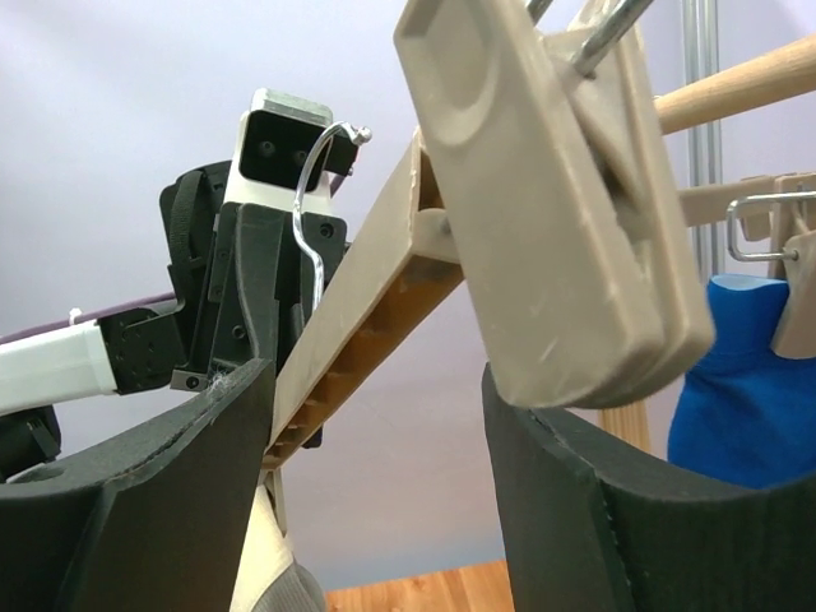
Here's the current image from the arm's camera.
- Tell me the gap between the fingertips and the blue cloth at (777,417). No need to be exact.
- 13 centimeters
